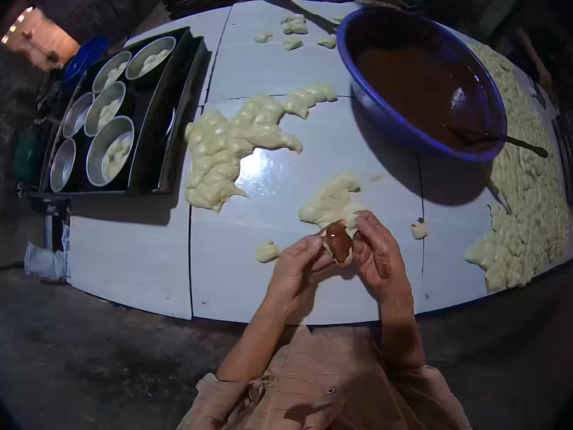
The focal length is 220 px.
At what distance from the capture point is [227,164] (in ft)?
1.391

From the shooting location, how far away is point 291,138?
42.0cm

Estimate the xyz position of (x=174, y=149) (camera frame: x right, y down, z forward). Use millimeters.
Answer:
(-243, -144, 419)

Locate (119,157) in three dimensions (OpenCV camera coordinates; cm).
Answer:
(-35.8, -12.5, 35.9)

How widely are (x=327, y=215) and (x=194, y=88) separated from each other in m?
0.435

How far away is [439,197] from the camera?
403 mm

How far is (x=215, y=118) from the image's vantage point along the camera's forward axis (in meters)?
0.444

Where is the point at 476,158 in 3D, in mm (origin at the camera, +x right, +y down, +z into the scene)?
(335, -100, 270)

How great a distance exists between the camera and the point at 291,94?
17.40 inches

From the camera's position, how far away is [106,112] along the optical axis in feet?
1.250

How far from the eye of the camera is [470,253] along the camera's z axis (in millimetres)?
388

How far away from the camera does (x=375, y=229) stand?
0.305 metres

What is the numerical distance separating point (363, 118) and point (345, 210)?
0.205 metres

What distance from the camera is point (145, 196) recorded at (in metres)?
0.387
